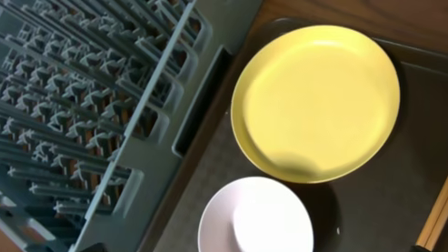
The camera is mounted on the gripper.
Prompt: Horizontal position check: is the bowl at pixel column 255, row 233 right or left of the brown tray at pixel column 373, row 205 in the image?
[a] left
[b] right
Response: a

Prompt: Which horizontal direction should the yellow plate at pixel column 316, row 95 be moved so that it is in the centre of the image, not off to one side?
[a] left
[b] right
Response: a

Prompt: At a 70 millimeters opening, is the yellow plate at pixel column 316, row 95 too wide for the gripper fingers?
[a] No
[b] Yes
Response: b

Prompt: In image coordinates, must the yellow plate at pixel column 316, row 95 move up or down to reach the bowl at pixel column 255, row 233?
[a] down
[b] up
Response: a

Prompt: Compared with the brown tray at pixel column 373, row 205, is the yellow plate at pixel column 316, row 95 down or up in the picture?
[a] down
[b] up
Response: b

